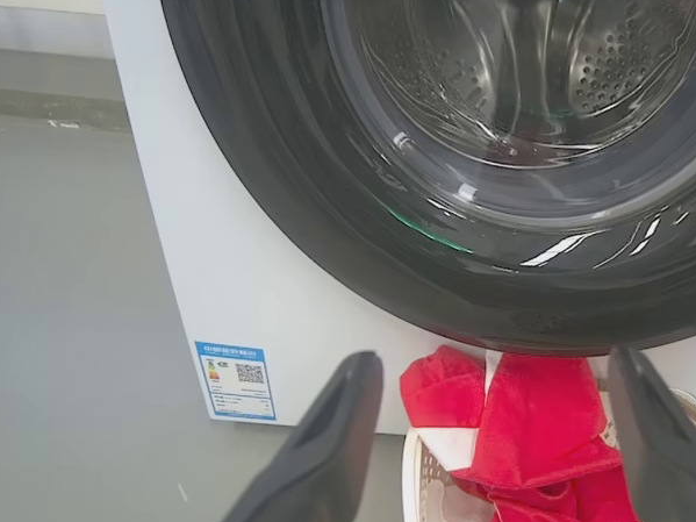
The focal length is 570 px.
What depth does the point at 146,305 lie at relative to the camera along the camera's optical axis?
3.021 ft

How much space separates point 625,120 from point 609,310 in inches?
6.13

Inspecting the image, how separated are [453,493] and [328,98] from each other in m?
0.368

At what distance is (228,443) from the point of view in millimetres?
696

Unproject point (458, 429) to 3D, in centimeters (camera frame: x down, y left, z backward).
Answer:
(14.5, -9.4, -47.0)

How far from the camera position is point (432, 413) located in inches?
18.95

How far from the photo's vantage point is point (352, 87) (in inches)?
17.93

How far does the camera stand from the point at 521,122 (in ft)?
1.512

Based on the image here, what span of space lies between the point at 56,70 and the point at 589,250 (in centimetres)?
146.7

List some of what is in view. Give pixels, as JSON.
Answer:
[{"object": "glass", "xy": [552, 42]}]

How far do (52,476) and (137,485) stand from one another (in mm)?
93

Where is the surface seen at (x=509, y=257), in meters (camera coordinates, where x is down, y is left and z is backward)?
(-0.003, -0.130, -0.446)

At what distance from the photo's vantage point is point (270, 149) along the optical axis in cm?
45.0

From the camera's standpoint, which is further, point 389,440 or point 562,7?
point 389,440

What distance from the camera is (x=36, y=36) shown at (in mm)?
1600

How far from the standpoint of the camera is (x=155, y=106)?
49.3 centimetres

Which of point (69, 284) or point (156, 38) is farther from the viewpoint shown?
point (69, 284)

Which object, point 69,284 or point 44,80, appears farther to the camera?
point 44,80
